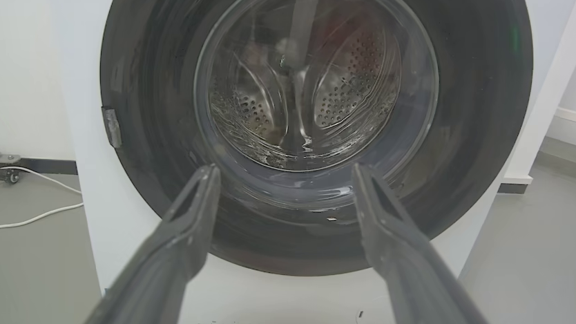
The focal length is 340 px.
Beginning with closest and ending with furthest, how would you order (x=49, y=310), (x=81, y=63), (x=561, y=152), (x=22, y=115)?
(x=81, y=63) → (x=49, y=310) → (x=22, y=115) → (x=561, y=152)

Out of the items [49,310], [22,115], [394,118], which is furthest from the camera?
[22,115]

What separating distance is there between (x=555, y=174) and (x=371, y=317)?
4.489ft

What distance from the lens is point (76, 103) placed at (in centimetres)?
41.0

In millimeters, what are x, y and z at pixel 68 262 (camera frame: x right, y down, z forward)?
(-519, 238, 799)

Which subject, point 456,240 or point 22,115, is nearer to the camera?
point 456,240

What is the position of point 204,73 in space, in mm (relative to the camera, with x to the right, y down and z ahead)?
(-104, -110, 420)

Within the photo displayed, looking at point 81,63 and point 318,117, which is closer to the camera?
point 81,63

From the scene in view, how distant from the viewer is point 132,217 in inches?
19.45

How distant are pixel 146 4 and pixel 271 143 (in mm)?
246

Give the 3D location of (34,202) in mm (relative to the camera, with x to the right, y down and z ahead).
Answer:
(-738, 119, 978)

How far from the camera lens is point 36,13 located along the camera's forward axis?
2.887ft

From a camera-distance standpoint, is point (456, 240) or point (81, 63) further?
point (456, 240)

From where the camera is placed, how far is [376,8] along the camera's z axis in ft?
1.29

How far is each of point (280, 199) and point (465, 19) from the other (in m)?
0.33

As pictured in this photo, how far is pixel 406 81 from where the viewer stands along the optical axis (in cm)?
44.9

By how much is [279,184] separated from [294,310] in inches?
9.90

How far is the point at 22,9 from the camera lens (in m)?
0.87

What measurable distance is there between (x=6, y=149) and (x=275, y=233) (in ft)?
3.48

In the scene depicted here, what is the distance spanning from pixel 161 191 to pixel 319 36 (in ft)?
0.93

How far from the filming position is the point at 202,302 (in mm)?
586

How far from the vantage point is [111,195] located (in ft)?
1.56

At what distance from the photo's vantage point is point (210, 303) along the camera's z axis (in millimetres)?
589
